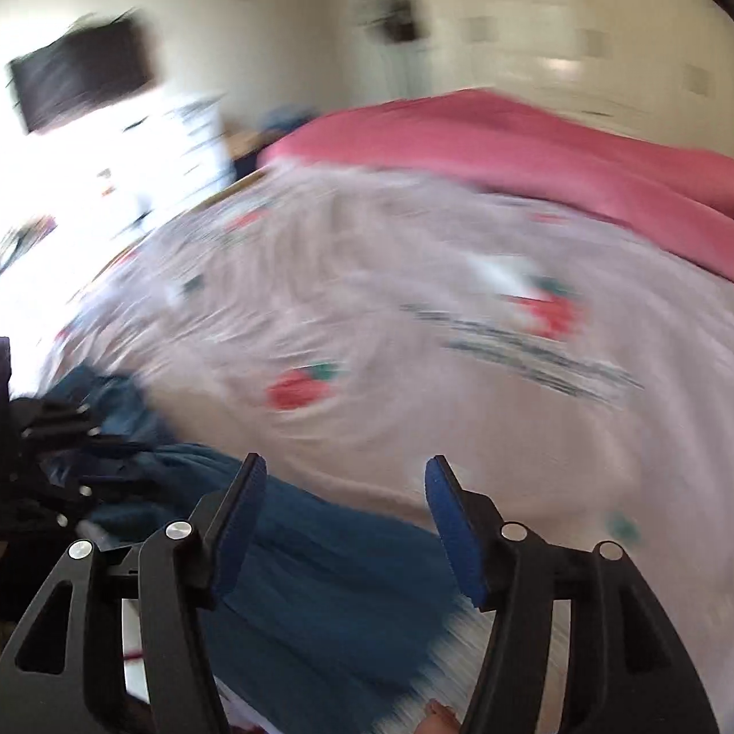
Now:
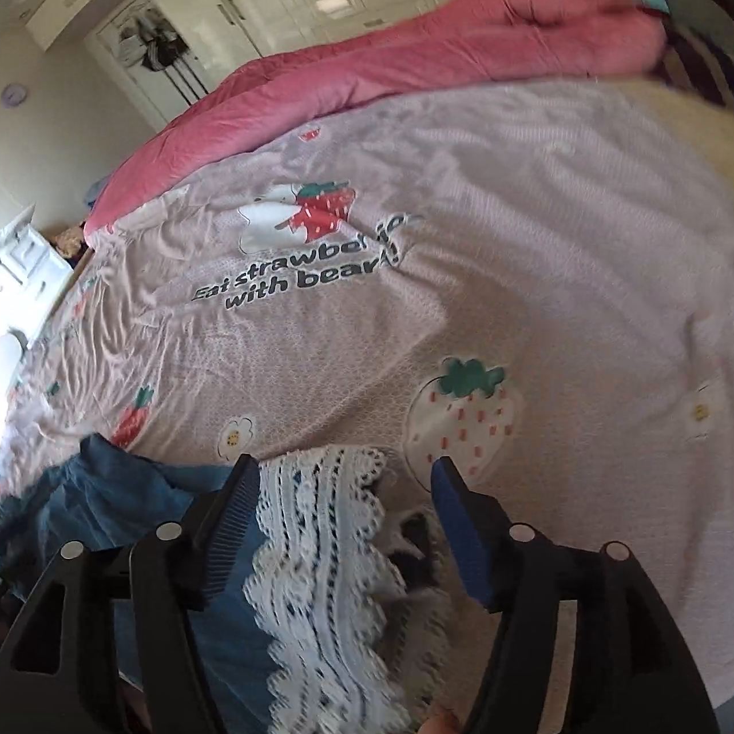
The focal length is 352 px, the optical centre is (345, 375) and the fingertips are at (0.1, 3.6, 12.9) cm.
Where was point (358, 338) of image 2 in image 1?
[561, 453]
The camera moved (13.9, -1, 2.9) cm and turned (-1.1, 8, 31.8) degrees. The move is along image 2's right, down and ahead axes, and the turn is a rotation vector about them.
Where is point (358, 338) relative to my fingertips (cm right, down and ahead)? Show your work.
Same point in image 1: (561, 453)
Lens distortion: too large to triangulate
Depth ≈ 22.5 cm
Right of the camera = (x − centre x) × depth ÷ focal length = (358 − 345) × 22.5 ÷ 352 = 0.8 cm
Down from the camera = (y − centre y) × depth ÷ focal length = (338 − 375) × 22.5 ÷ 352 = -2.4 cm
From the fingertips = (right, down, depth) − fingertips = (0.8, -2.4, 22.5) − (0.1, 3.6, 12.9) = (0.7, -6.0, 9.6) cm
Would the fingertips close on that exact spot? no
